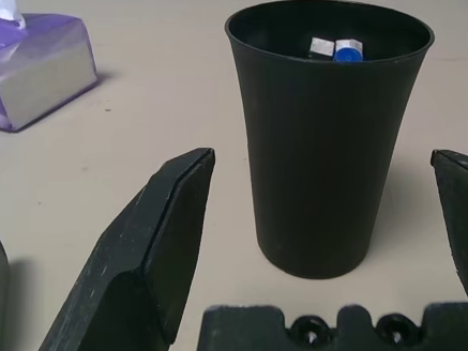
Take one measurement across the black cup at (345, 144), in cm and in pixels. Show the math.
True size ≈ 12.9 cm
Edge pixels: (324, 0), (363, 257)
Size in pixels = √((363 − 324)² + (257 − 0)²) = 260 px
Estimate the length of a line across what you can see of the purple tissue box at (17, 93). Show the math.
True size ≈ 7.4 cm
Edge pixels: (16, 130), (20, 29)
Size in pixels = √((20 − 16)² + (130 − 29)²) = 101 px
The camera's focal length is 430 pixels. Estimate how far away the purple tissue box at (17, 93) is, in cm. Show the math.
Depth = focal length × true size ÷ size in pixels = 430 × 7.4 ÷ 101 = 31.5 cm
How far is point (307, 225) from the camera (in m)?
0.19
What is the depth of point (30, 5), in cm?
61.4
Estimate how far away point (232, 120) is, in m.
0.34
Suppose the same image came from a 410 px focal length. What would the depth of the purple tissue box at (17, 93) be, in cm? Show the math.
Depth = focal length × true size ÷ size in pixels = 410 × 7.4 ÷ 101 = 30.0 cm
